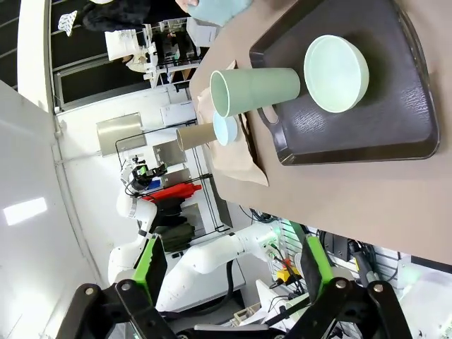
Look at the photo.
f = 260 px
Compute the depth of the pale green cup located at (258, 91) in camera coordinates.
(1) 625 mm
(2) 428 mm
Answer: 2
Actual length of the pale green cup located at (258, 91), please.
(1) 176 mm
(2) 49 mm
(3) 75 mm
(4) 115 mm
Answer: 1
